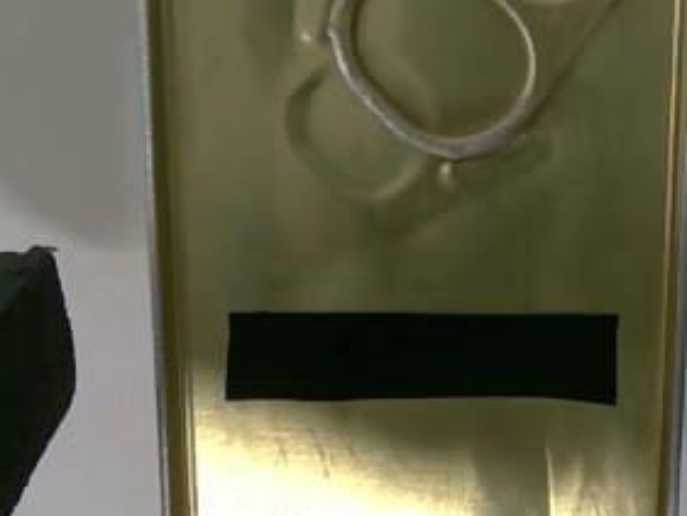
Between the spot at pixel column 568, row 316 and the spot at pixel column 106, row 490, the one closer to the camera is the spot at pixel column 568, row 316.
By my estimate, the spot at pixel column 172, row 231 is 11.3cm from the camera.
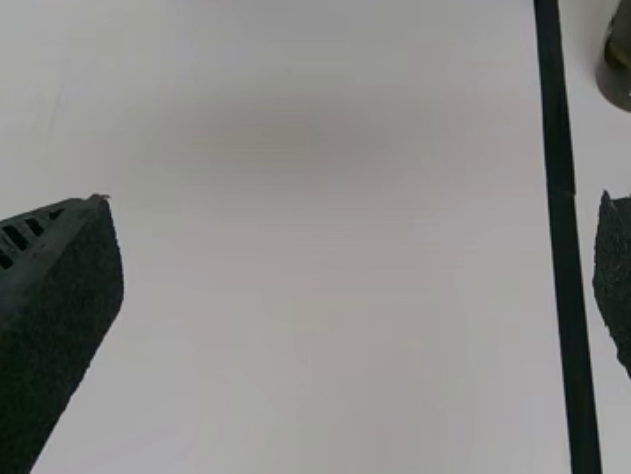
Between the spot at pixel column 550, row 296 and the spot at pixel column 119, row 9, the one closer to the camera is the spot at pixel column 550, row 296.
By my estimate, the spot at pixel column 460, row 322 is 43.8cm from the camera.
